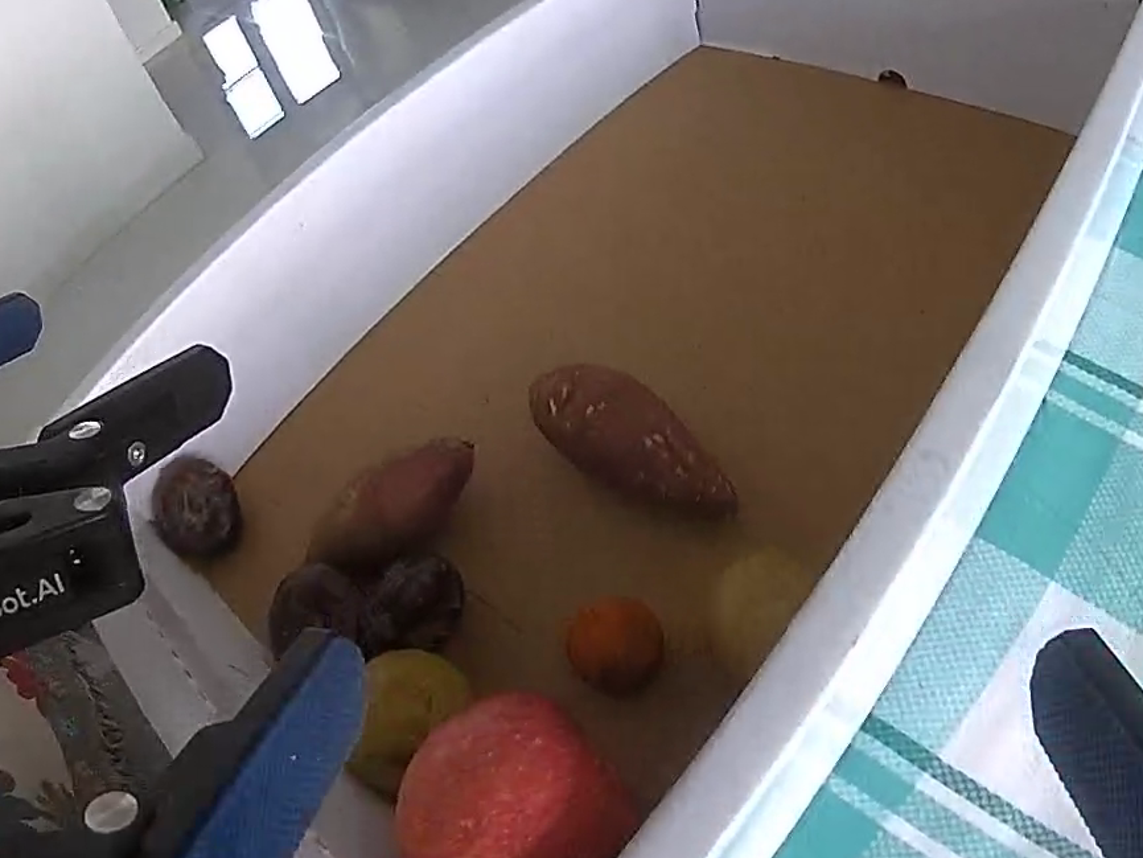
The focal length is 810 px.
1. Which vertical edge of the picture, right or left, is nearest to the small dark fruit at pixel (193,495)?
Left
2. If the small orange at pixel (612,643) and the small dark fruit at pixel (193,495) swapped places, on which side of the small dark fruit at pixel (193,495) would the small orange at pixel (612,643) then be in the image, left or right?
Left
